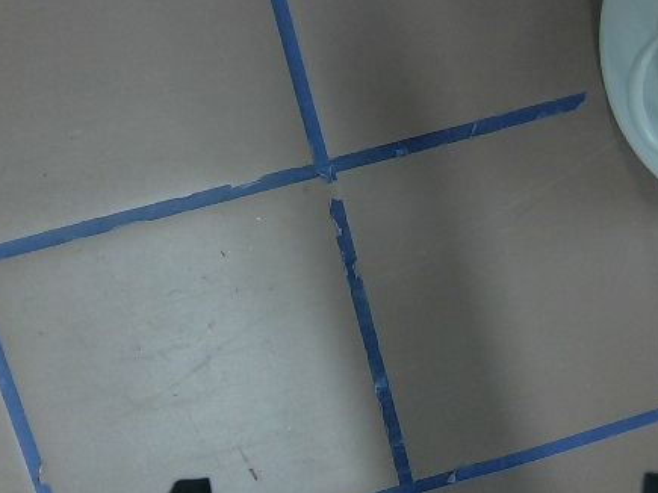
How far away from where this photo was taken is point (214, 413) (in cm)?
48.5

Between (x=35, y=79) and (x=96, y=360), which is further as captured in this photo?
(x=96, y=360)

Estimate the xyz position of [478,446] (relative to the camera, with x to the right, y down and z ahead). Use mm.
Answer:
(108, 144, 500)

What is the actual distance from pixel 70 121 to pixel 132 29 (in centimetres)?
7.0

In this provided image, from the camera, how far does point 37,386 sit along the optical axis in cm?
47.4

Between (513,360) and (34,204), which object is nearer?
(34,204)

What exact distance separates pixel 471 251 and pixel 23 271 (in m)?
0.294

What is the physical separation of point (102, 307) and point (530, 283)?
11.40 inches

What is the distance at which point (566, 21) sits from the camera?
1.503 ft

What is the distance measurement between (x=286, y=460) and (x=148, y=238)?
18.0cm

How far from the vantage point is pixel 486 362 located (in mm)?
491

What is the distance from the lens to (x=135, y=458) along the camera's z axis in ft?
1.595

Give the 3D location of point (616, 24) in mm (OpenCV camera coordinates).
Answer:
(173, -134, 414)

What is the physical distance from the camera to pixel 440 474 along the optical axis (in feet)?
1.645

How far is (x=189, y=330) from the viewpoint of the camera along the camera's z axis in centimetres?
47.5

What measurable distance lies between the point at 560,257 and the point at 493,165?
0.081 m

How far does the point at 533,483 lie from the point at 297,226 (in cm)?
25.6

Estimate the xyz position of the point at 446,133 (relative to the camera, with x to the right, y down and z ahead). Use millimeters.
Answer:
(79, -75, 464)

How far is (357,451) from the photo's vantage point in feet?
1.624

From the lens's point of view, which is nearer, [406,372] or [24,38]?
[24,38]

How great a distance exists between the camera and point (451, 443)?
19.62 inches
